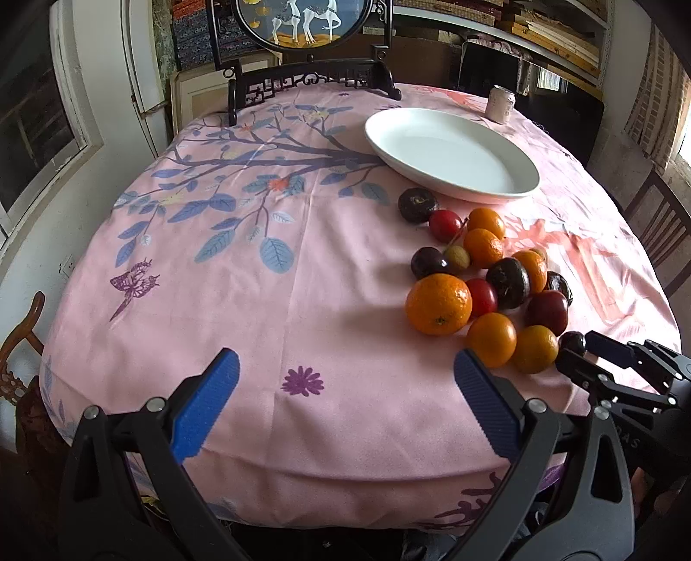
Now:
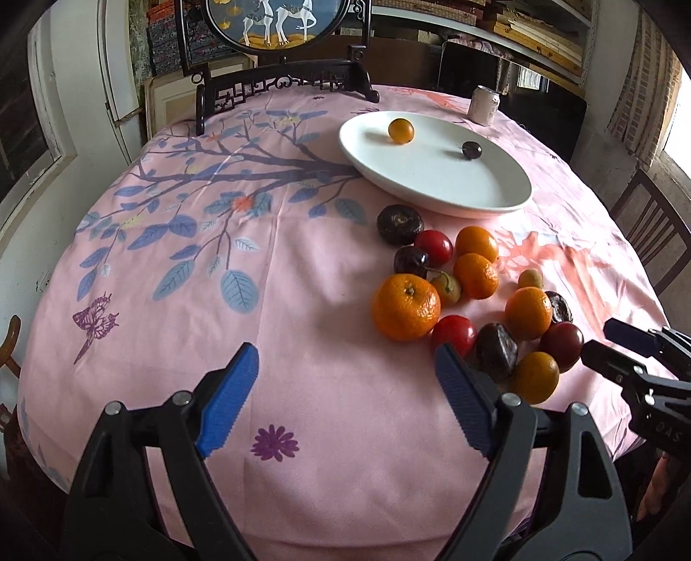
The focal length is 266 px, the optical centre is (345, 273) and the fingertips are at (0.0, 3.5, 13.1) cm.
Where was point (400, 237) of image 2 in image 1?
[417, 215]
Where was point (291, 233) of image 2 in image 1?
[323, 209]
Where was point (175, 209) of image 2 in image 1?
[213, 188]
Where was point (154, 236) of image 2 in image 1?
[194, 211]
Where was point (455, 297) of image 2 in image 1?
[464, 265]
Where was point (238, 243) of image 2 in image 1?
[275, 216]
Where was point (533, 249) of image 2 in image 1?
[540, 233]
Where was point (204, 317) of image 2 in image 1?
[244, 276]
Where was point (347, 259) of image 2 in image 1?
[371, 232]
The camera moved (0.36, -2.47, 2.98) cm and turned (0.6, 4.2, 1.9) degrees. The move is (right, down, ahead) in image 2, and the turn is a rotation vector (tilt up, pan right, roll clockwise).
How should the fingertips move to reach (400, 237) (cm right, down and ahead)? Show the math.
In image 1: (417, 215)
Lens distortion: too large to triangulate
Estimated depth ≈ 21.5 cm
Right of the camera = (x − centre x) × depth ÷ focal length = (400 − 345) × 21.5 ÷ 266 = 4.4 cm
Down from the camera = (y − centre y) × depth ÷ focal length = (237 − 273) × 21.5 ÷ 266 = -2.9 cm
From the fingertips = (right, down, depth) − fingertips = (4.4, -2.9, 21.5) − (0.0, 3.5, 13.1) = (4.4, -6.4, 8.4) cm
Is that point where the fingertips would close? no
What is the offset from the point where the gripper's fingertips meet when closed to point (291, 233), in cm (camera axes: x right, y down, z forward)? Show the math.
In image 1: (323, 209)
Lens distortion: small
Corrected for the turn = (323, 209) rotated by (-0.6, -4.2, -1.9) degrees = (301, 212)
Disparity in y = 212 − 233 = -21 px
Pixels from centre = 212 − 273 = -61 px
Depth = (focal length × move down − pixels from centre × move ahead) ÷ disparity = (266 × (-2.47) − (-61) × 2.98) ÷ (-21) = (-657.02 − (-181.78)) ÷ (-21) = -475.24 ÷ (-21) = 22.6 cm
Right of the camera ≈ -4.7 cm
Down from the camera ≈ -3.5 cm
From the fingertips = (right, down, depth) − fingertips = (-4.7, -3.5, 22.6) − (0.0, 3.5, 13.1) = (-4.7, -7.0, 9.5) cm
Is that point where the fingertips would close? no
